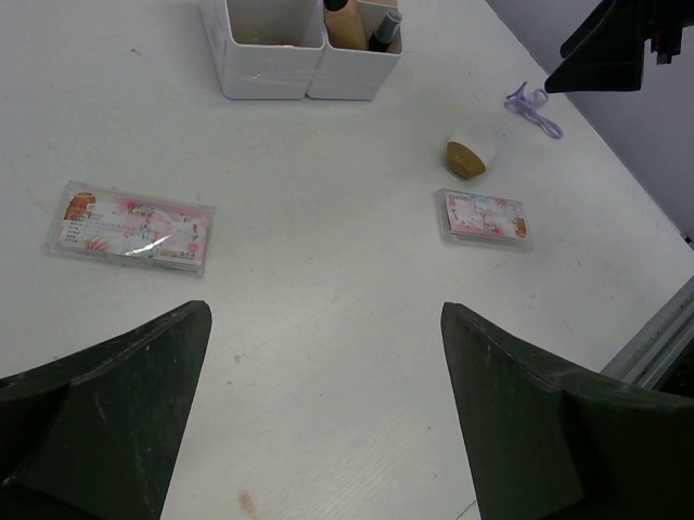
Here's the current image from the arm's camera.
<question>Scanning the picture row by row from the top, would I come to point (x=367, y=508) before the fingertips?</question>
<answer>No.</answer>
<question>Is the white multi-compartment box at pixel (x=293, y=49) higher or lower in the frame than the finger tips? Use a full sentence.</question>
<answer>In the frame, the white multi-compartment box at pixel (x=293, y=49) appears higher than the finger tips.</answer>
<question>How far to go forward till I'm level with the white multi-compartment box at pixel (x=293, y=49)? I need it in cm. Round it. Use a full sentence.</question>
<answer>The approach-axis offset between the TCP and the white multi-compartment box at pixel (x=293, y=49) is 34 centimeters.</answer>
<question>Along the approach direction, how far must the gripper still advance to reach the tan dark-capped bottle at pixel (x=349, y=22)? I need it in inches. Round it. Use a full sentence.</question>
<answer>The forward distance from the fingertips along the gripper's pointing direction to the tan dark-capped bottle at pixel (x=349, y=22) is 14 inches.</answer>
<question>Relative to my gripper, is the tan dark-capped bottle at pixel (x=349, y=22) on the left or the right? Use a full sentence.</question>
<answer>For alignment with the tan dark-capped bottle at pixel (x=349, y=22), the direction of travel is right.</answer>
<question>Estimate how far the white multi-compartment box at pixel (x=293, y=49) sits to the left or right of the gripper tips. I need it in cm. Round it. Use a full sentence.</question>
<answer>Relative to the jaws, the side-to-side position of the white multi-compartment box at pixel (x=293, y=49) is 4 centimeters left.</answer>
